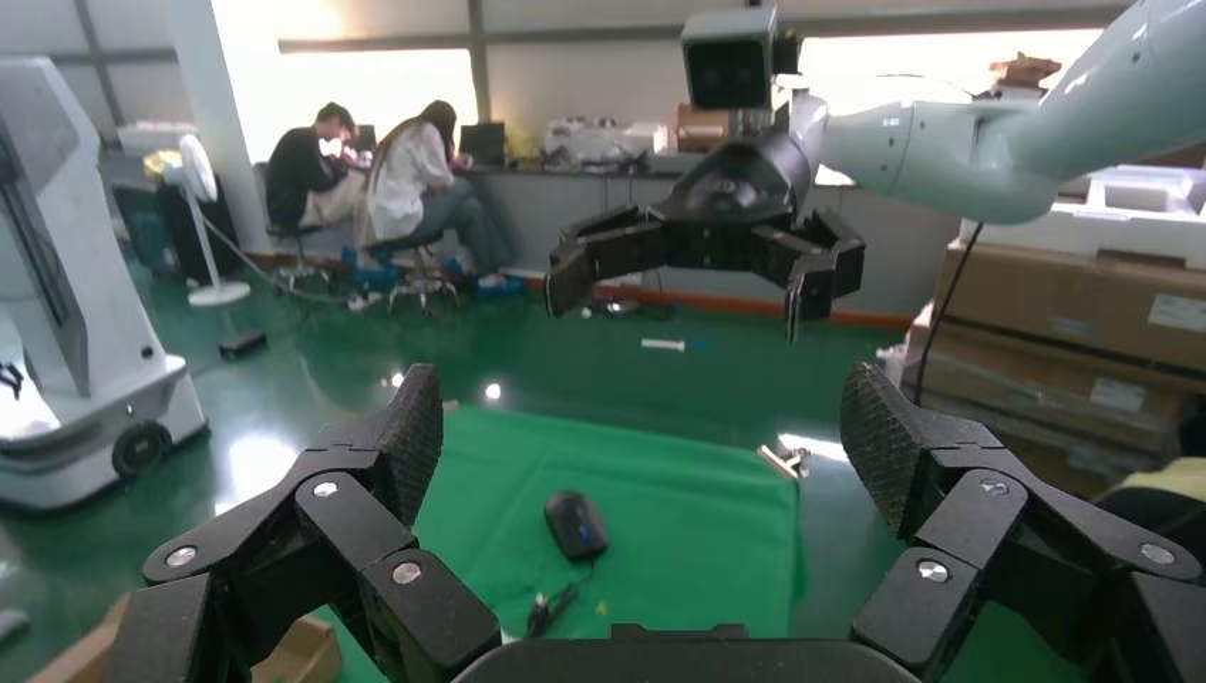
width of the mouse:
0.059 meters.
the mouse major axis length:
0.090 meters.
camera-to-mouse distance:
0.709 meters.
